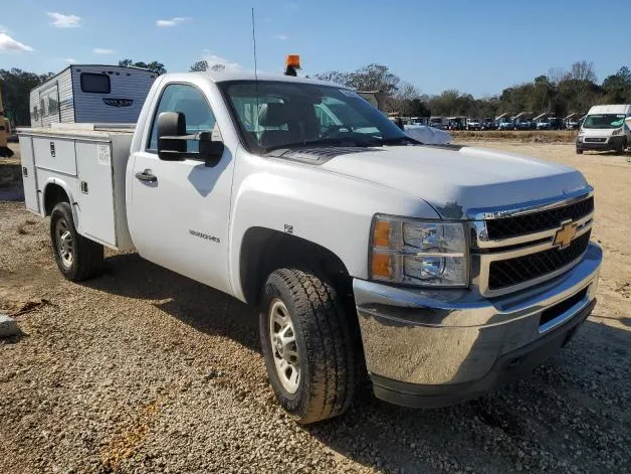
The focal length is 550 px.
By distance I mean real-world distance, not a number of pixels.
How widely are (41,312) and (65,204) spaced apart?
47.3 inches

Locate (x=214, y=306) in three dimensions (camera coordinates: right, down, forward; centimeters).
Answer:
(-91, 62, 493)

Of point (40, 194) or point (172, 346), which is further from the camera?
point (40, 194)

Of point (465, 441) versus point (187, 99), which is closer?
point (465, 441)

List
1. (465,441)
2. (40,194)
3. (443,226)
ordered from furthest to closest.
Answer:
(40,194) > (465,441) > (443,226)

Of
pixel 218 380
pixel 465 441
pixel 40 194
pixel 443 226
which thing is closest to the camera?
pixel 443 226

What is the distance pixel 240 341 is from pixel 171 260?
81 cm

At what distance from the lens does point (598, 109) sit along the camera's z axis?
25.5 meters

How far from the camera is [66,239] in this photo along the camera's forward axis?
5636 mm

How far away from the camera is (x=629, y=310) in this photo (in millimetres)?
4899

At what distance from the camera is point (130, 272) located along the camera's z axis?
19.8 feet

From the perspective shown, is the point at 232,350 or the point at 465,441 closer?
the point at 465,441

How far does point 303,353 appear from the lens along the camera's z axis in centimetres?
279

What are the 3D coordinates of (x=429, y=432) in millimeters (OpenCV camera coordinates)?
(638, 1091, 3069)

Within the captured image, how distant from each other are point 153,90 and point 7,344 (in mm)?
2237

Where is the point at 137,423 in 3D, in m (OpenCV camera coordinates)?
(-1.01, 1.05, 3.10)

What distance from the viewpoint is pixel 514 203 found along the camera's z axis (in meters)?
2.57

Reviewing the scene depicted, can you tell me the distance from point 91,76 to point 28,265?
8032 mm

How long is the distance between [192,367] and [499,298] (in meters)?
2.18

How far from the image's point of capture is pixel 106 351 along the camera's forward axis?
13.2ft

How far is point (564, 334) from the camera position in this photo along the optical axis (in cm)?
288

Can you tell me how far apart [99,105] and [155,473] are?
12291mm

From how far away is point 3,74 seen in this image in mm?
67012
